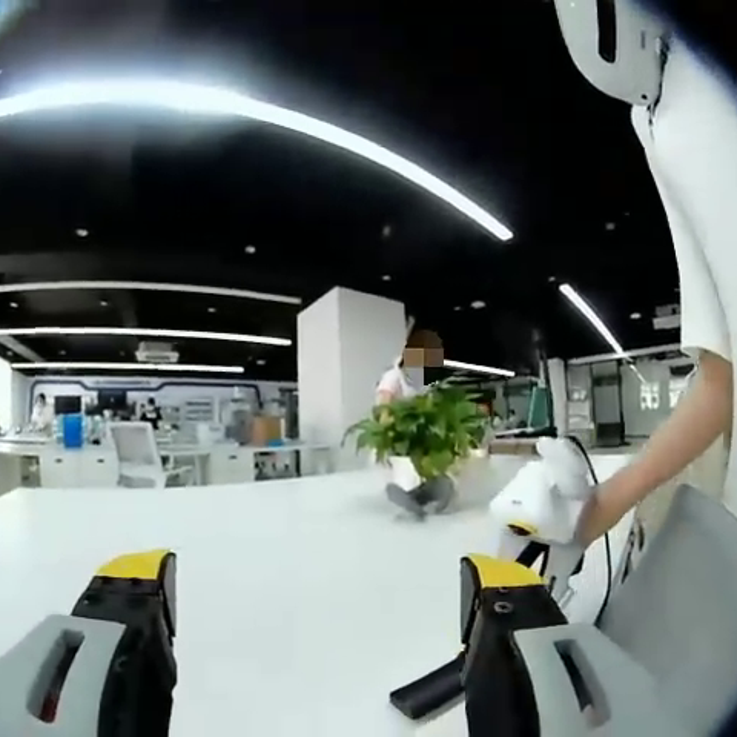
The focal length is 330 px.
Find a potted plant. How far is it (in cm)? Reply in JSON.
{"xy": [423, 433], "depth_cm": 77.3}
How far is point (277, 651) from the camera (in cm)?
25.1
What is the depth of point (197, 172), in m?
1.684
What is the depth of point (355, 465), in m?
2.881
